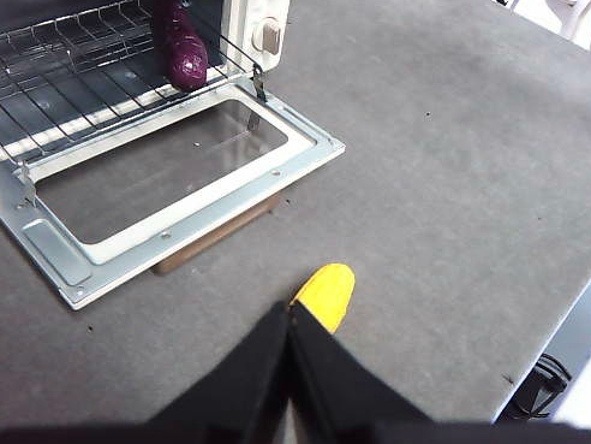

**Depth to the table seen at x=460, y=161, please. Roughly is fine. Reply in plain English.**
62cm.

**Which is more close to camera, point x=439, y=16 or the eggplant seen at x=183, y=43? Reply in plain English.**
It's the eggplant seen at x=183, y=43.

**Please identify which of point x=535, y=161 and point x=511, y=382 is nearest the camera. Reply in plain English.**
Point x=511, y=382, by the look of it.

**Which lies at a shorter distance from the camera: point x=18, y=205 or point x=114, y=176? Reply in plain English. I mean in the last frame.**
point x=18, y=205

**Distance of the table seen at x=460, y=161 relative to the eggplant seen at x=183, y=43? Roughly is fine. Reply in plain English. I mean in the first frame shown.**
~33cm

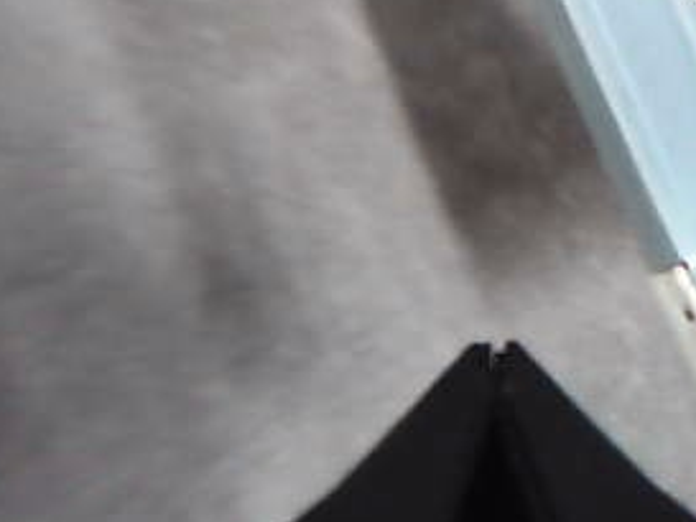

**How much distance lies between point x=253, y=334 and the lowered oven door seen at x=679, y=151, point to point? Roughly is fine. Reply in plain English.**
My estimate is 7cm.

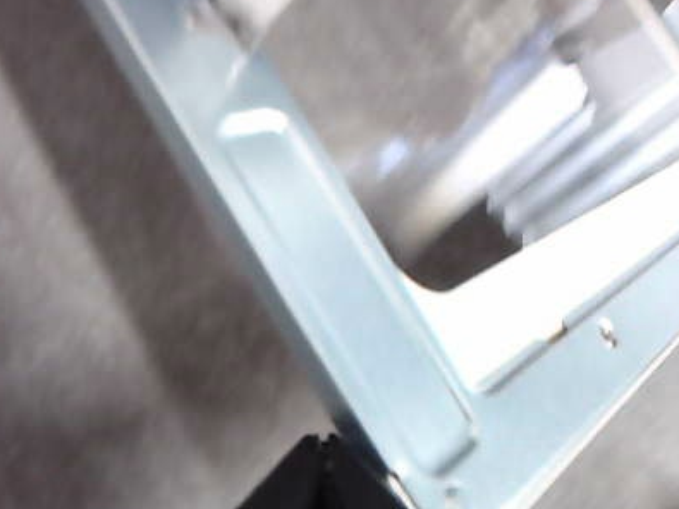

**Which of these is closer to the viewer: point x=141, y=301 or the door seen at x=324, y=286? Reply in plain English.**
The door seen at x=324, y=286 is nearer.

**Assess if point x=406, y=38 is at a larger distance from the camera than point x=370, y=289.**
yes

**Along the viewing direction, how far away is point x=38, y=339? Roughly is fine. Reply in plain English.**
Looks like 16cm.

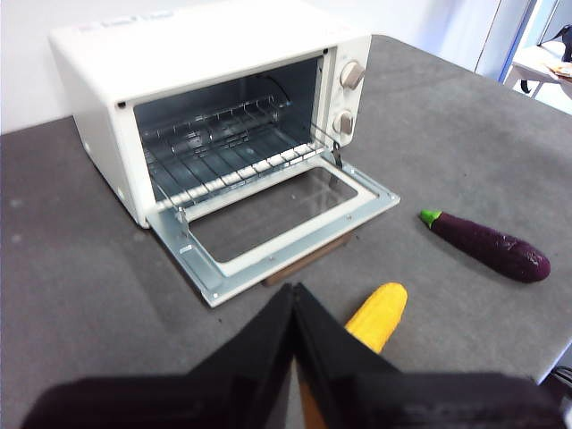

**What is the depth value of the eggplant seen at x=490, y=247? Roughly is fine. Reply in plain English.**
The eggplant seen at x=490, y=247 sits about 51cm away.

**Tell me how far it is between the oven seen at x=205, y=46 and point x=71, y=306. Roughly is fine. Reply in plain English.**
33cm or so.

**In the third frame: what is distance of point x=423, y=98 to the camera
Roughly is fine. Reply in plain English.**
Close to 29cm.

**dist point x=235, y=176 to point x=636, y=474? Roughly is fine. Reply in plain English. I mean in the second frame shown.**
That's roughly 9cm.

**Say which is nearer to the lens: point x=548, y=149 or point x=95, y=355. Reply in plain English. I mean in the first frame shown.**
Looks like point x=95, y=355.

